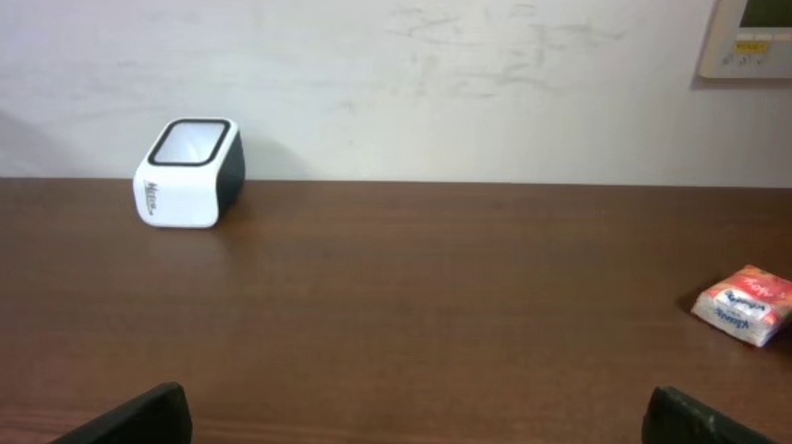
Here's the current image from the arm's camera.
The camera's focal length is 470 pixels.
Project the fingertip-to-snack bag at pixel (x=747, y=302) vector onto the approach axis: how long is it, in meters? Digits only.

0.237

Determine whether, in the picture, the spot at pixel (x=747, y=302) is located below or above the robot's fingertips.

above

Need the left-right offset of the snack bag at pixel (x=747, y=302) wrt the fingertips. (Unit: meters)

right: 0.257

